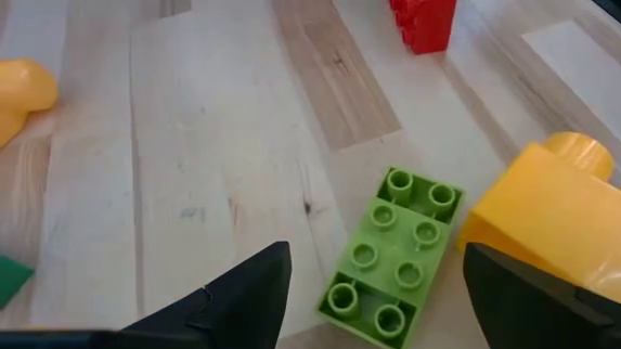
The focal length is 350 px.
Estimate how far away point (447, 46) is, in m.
0.193
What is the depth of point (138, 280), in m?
0.145
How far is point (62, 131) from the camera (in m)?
0.192
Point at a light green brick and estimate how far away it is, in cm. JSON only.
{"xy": [390, 258], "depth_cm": 11.9}
